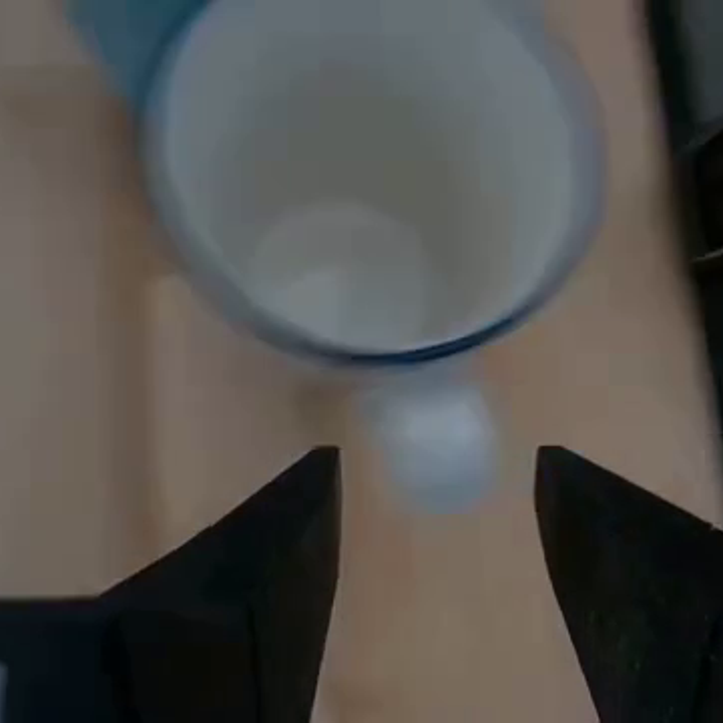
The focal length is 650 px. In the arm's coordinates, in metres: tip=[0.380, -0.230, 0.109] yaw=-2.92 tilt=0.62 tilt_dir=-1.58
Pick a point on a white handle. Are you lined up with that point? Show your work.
White handle: at (430, 442)
Spot straight below the gripper: (366, 508)
Offset right in the image ≈ 0.021 m
Offset up in the image ≈ 0.022 m
Image right, in the arm's axes = (cos(yaw), sin(yaw)) = (cos(-2.92), sin(-2.92)) = (-0.976, -0.220)
Image up, in the arm's axes = (-sin(yaw), cos(yaw)) = (0.220, -0.976)
Move = offset right × image right + offset up × image up = 0.021 × (-0.976, -0.220) + 0.022 × (0.220, -0.976) = (-0.016, -0.026) m
Target = tip + move = (0.380, -0.230) + (-0.016, -0.026) = (0.364, -0.256) m
Length of the move = √((-0.016)² + (-0.026)²) = 0.031 m
Lined up (within 0.02 m)? 0.031 ≥ 0.02, so no
